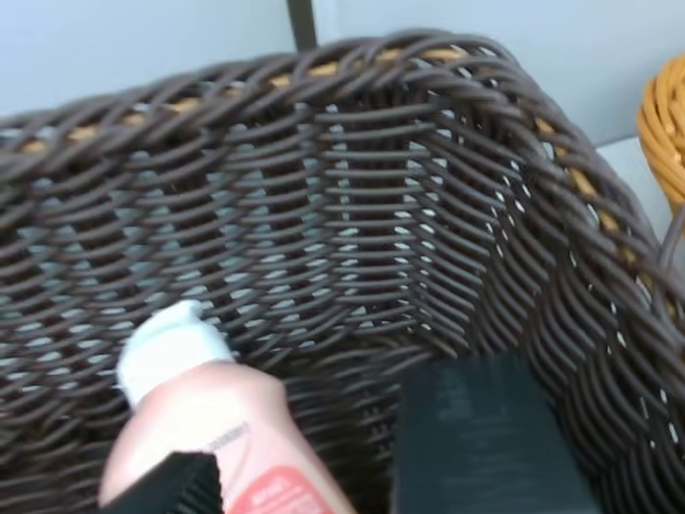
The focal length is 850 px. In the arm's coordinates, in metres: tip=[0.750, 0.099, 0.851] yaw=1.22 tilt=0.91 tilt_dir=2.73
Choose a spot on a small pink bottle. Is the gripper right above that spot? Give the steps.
Small pink bottle: at (241, 472)
Going straight down, the gripper lands at: (471, 503)
Gap right in the image: about -0.048 m
Gap up in the image: about 0.021 m
Image right, in the arm's axes = (cos(yaw), sin(yaw)) = (cos(1.22), sin(1.22)) = (0.344, 0.939)
Image up, in the arm's axes = (-sin(yaw), cos(yaw)) = (-0.939, 0.344)
Move = gap right * image right + gap up * image up = -0.048 * (0.344, 0.939) + 0.021 * (-0.939, 0.344) = (-0.036, -0.038) m
Goal = tip + move = (0.750, 0.099) + (-0.036, -0.038) = (0.714, 0.061) m
Distance to move = sqrt((-0.036)^2 + (-0.038)^2) = 0.052 m
Lined up (within 0.02 m)? 0.052 >= 0.02, so no
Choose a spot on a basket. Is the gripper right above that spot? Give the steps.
Basket: at (352, 204)
Going straight down, the gripper lands at: (471, 503)
Gap right in the image: about -0.026 m
Gap up in the image: about 0.095 m
Image right, in the arm's axes = (cos(yaw), sin(yaw)) = (cos(1.22), sin(1.22)) = (0.344, 0.939)
Image up, in the arm's axes = (-sin(yaw), cos(yaw)) = (-0.939, 0.344)
Move = gap right * image right + gap up * image up = -0.026 * (0.344, 0.939) + 0.095 * (-0.939, 0.344) = (-0.098, 0.008) m
Goal = tip + move = (0.750, 0.099) + (-0.098, 0.008) = (0.652, 0.107) m
Distance to move = sqrt((-0.098)^2 + 0.008^2) = 0.098 m
Lined up (within 0.02 m)? 0.098 >= 0.02, so no
